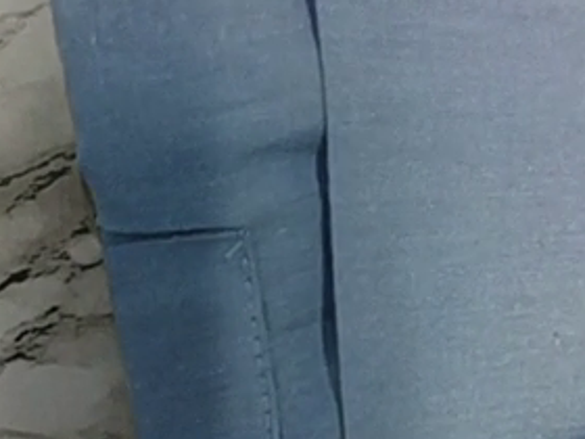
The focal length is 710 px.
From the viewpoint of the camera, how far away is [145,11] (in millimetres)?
107

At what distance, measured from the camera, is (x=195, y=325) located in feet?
0.351

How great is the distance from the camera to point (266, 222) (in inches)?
4.30

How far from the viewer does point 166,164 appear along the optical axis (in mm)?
105

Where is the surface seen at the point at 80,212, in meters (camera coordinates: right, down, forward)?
(-0.035, -0.001, 0.112)

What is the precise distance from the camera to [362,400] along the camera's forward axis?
0.108m

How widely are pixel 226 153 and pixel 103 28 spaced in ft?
0.093

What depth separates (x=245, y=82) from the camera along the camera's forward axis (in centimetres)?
10.8

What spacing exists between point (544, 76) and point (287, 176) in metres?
0.049

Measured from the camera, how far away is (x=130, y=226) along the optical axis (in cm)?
10.5

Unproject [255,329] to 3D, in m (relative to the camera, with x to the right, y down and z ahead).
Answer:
(-0.006, 0.017, 0.108)

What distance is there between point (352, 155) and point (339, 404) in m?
0.039

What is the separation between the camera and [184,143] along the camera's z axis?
0.106m

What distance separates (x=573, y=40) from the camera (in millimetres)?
119

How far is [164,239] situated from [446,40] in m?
0.057

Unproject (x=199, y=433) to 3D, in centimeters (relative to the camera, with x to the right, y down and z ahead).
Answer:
(-1.5, 3.3, 10.6)

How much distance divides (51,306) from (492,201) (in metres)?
0.074

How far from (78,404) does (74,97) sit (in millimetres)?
49
